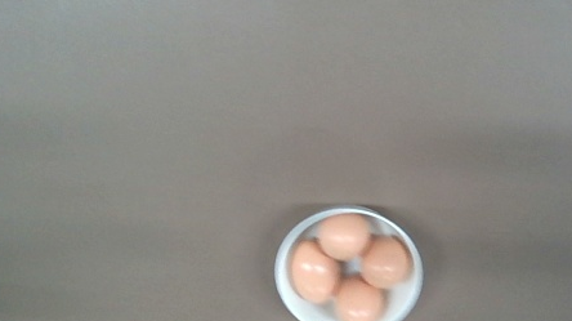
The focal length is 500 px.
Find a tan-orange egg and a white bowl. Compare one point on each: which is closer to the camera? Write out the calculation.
Tan-orange egg: at (343, 235), depth ≈ 39.4 cm
White bowl: at (317, 316), depth ≈ 44.2 cm
Comparison: 39.4 < 44.2
Answer: tan-orange egg
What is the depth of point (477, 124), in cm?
41.4
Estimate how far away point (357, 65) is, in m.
0.400
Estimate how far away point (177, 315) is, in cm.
48.4
